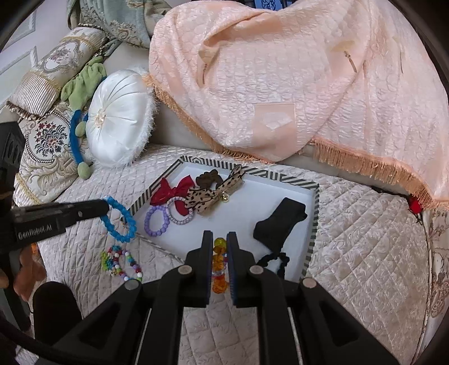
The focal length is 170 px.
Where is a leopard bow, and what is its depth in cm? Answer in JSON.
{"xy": [200, 199], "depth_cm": 31.2}
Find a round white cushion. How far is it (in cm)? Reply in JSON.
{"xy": [119, 124], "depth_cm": 44.4}
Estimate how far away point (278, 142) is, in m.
0.35
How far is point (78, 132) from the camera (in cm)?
53.4
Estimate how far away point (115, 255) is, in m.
0.27
